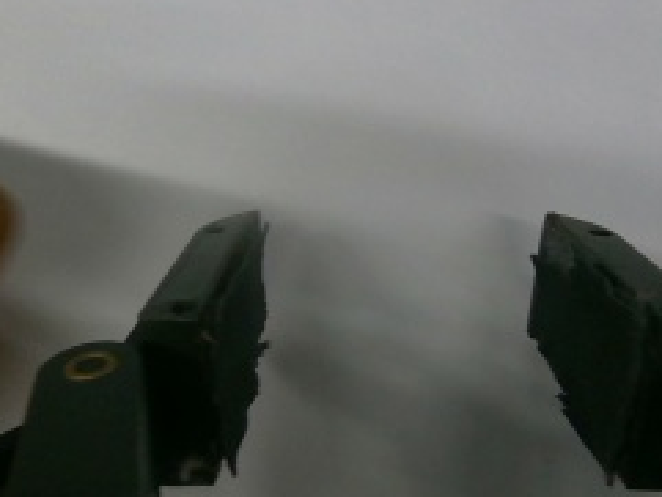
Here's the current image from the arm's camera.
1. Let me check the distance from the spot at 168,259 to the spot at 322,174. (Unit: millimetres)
The distance is about 38 mm.
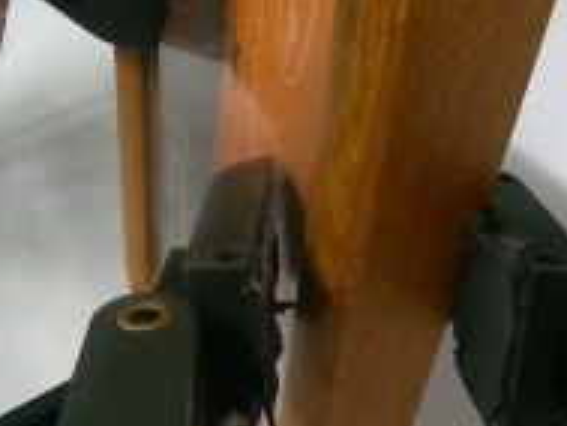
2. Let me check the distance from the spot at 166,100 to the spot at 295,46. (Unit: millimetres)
The distance is about 72 mm.
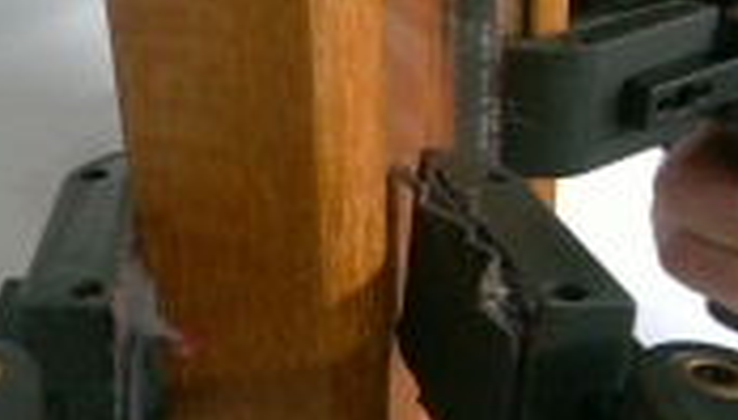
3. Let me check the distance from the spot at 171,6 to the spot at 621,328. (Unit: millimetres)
The distance is about 45 mm.
